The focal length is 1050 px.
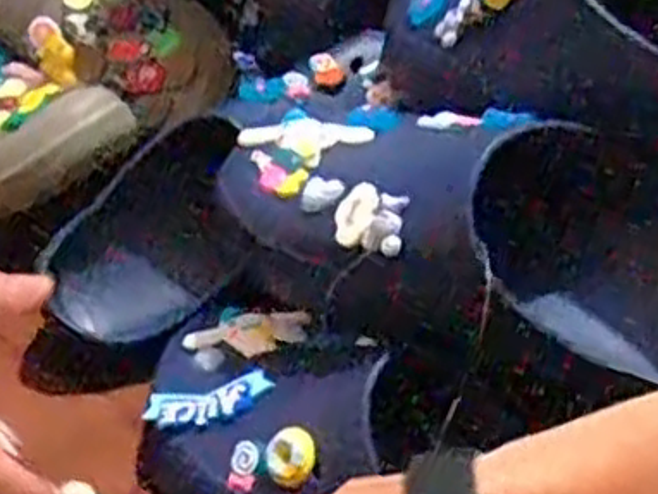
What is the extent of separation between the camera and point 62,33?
2.246 feet

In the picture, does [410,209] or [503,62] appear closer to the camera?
[410,209]

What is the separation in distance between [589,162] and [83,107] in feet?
1.033

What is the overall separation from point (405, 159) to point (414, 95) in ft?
0.456

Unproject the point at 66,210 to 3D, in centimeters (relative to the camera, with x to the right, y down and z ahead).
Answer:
(-16.0, -2.2, 63.8)

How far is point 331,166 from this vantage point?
1.566 ft

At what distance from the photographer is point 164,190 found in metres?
0.568

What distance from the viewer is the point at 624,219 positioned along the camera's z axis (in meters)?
0.451

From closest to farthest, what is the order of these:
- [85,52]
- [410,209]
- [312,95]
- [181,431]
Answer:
[410,209] → [181,431] → [312,95] → [85,52]

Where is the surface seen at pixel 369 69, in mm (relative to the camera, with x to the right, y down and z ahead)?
(24, -103, 605)

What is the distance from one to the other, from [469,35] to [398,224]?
4.90 inches

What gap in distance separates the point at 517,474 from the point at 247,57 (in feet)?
1.552

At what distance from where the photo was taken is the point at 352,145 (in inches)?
19.03

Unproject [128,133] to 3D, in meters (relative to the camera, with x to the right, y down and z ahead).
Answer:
(-0.120, -0.068, 0.623)

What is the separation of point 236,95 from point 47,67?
170 mm

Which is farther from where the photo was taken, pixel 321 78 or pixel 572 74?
pixel 321 78

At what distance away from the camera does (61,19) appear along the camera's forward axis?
0.683 meters

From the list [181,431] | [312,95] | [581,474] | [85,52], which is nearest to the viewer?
[581,474]

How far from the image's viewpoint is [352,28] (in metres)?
0.622

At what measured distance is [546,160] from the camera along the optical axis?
1.462ft

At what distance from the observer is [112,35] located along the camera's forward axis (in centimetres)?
69.0

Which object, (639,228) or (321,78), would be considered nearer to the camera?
(639,228)

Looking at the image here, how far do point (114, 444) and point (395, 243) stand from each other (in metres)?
0.203
